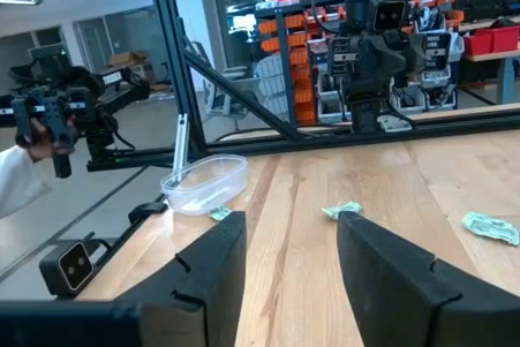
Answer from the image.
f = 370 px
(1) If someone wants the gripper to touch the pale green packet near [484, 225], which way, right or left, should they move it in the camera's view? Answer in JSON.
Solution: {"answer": "right"}
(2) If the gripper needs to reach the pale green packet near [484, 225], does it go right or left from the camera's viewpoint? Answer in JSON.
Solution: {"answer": "right"}
